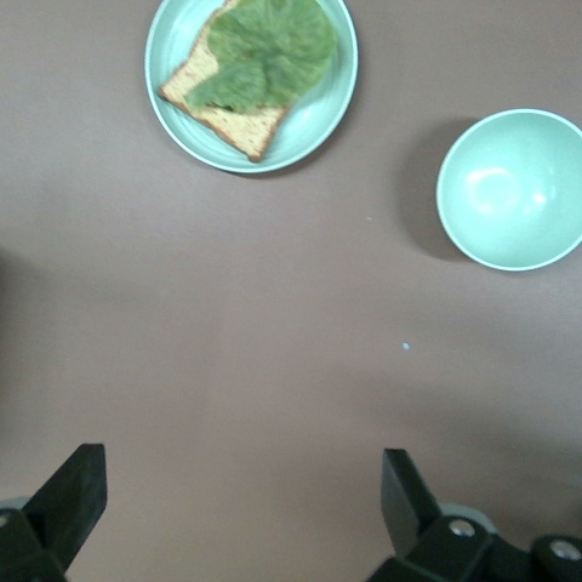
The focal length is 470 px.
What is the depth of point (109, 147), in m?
0.481
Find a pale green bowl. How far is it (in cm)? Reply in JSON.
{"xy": [519, 188], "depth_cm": 43.6}
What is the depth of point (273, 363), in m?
0.492
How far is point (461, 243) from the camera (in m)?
0.415
